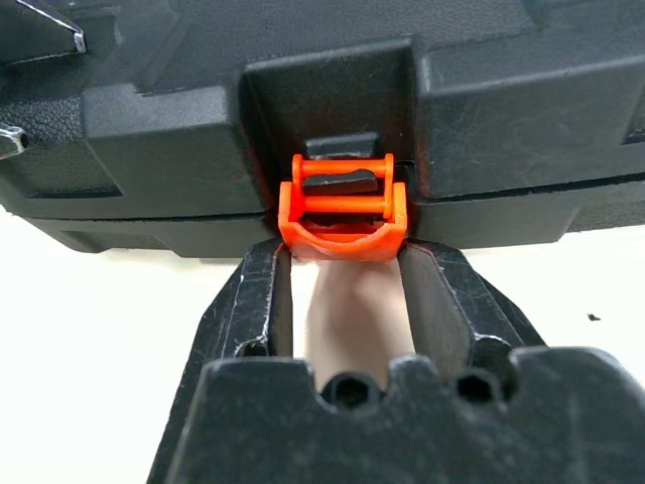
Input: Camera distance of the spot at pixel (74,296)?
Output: Roughly 0.132m
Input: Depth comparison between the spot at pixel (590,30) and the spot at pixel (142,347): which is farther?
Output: The spot at pixel (142,347)
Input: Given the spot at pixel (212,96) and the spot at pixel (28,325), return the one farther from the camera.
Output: The spot at pixel (28,325)
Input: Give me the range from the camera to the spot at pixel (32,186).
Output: Roughly 0.101m
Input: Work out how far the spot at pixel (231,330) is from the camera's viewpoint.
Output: Roughly 0.064m
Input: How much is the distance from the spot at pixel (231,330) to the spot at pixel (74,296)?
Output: Roughly 0.095m
